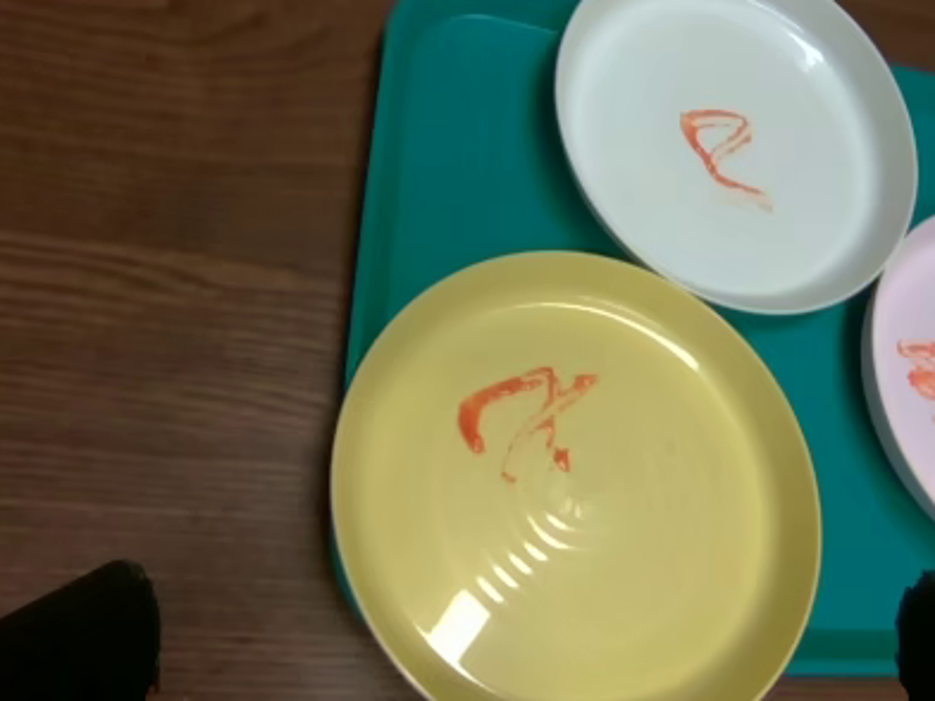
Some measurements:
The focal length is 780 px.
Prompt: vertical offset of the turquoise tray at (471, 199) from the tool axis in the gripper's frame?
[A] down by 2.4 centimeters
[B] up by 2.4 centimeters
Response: [A] down by 2.4 centimeters

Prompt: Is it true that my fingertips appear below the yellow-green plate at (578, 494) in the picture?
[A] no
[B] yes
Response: [B] yes

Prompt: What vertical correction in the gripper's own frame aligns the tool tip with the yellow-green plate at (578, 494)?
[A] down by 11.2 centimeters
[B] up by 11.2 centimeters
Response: [A] down by 11.2 centimeters

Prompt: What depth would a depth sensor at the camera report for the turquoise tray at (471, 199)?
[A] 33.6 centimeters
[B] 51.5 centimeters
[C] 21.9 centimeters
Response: [A] 33.6 centimeters

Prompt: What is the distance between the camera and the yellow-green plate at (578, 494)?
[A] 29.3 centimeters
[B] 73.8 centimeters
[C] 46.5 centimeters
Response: [A] 29.3 centimeters

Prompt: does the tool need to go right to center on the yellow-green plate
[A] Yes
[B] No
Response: [A] Yes

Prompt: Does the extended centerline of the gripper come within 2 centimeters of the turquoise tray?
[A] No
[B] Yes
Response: [A] No

